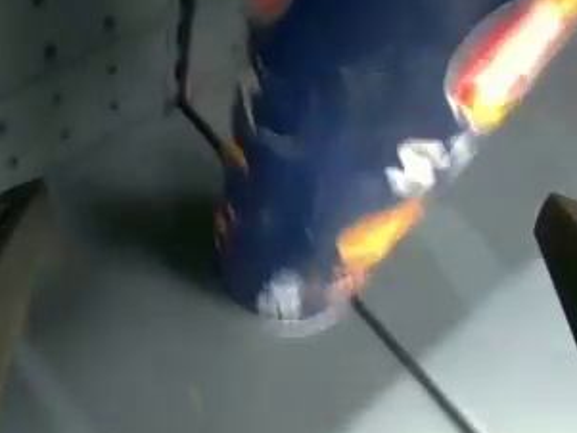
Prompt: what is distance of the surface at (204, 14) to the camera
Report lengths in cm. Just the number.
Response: 26.0

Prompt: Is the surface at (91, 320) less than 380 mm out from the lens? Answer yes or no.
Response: yes

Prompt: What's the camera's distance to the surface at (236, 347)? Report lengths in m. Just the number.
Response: 0.236

